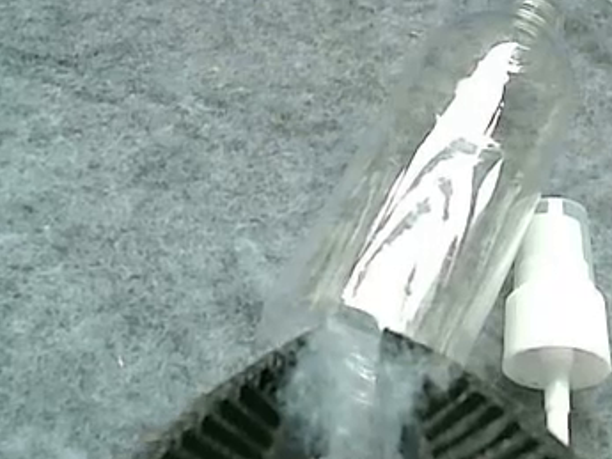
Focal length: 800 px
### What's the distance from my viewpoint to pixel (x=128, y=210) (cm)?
20.4 cm

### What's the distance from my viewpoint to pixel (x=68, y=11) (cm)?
23.6 cm

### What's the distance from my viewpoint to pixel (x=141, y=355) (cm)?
18.6 cm

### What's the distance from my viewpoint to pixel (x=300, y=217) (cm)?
20.1 cm

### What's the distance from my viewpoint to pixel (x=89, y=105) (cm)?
22.0 cm

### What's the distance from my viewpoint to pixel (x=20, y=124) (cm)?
21.8 cm

